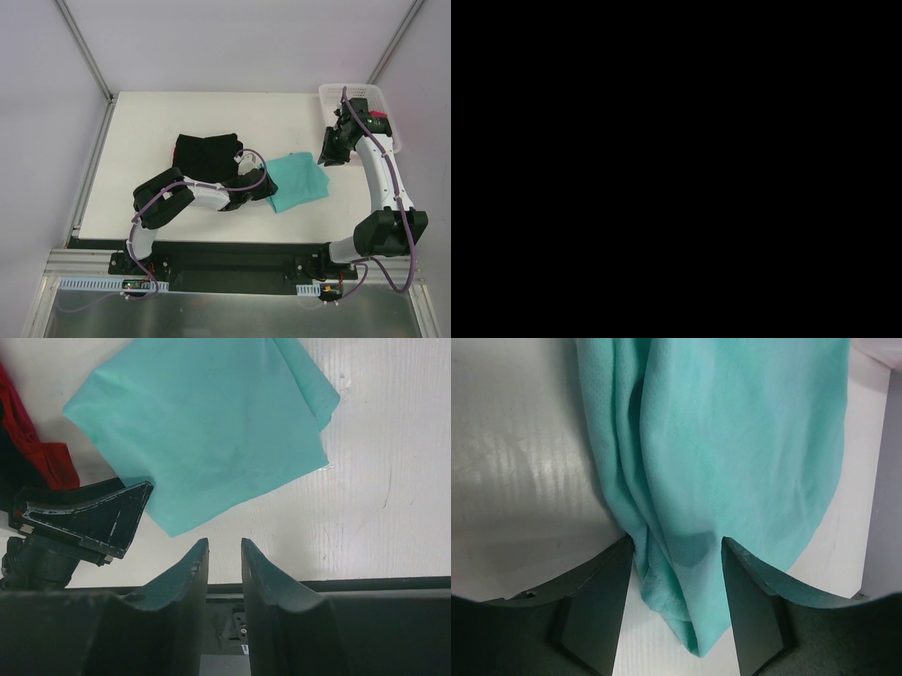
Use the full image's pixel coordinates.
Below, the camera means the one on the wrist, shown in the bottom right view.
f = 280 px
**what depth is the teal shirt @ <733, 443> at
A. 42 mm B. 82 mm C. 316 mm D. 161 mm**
D

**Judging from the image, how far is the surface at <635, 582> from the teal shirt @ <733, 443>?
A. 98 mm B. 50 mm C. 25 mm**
A

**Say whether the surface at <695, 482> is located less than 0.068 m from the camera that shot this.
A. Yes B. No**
B

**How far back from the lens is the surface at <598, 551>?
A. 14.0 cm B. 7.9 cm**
A

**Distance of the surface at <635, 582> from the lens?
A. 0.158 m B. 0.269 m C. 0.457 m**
A

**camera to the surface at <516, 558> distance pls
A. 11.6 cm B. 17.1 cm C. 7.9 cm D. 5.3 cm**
A

